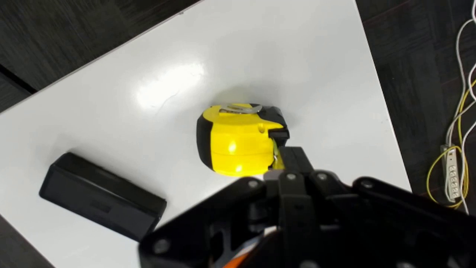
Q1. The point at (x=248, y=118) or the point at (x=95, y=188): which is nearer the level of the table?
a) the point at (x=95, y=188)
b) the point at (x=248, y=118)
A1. a

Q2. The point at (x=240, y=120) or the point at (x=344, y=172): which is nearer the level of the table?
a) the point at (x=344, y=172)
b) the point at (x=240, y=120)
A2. a

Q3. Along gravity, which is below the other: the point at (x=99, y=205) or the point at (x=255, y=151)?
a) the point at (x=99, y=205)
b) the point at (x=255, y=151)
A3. a

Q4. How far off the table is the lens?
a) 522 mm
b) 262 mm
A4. b

